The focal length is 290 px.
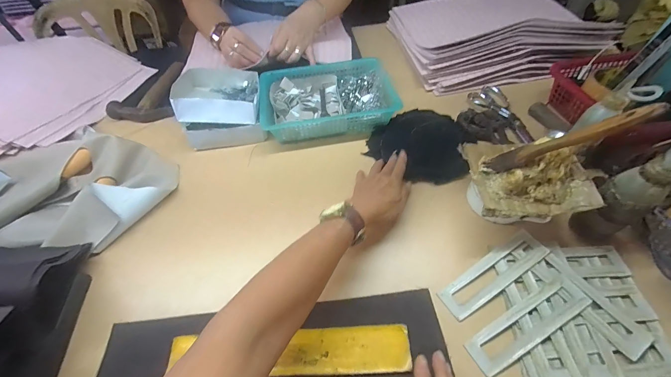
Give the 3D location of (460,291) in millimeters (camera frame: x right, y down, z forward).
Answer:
(155, 128, 361)

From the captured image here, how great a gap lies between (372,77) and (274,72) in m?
0.200

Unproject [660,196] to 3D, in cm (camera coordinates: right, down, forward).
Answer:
(35.0, 0.9, 31.3)

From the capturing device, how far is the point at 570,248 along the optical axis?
0.389 metres

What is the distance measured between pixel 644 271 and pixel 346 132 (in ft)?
1.501

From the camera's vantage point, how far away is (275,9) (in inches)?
31.53

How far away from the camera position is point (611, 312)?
0.339 meters

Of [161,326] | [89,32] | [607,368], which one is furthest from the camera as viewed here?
[89,32]

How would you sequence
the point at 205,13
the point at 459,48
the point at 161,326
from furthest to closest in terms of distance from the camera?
the point at 205,13 → the point at 459,48 → the point at 161,326

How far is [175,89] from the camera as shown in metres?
0.521

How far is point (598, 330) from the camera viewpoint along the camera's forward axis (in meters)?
0.323

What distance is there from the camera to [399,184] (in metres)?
0.413

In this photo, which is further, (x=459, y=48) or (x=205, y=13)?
(x=205, y=13)

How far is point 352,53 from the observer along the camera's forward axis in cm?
64.4

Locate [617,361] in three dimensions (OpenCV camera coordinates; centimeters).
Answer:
(29.8, 18.3, 30.6)

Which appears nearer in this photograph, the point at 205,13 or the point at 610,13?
the point at 205,13

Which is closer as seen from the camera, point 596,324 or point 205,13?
point 596,324

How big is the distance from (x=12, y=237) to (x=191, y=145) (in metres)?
0.276

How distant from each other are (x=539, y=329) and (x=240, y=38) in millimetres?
689

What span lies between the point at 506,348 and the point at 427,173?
255mm

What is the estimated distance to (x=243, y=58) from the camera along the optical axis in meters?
0.599

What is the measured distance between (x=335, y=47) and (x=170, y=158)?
0.411 meters

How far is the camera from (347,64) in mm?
602
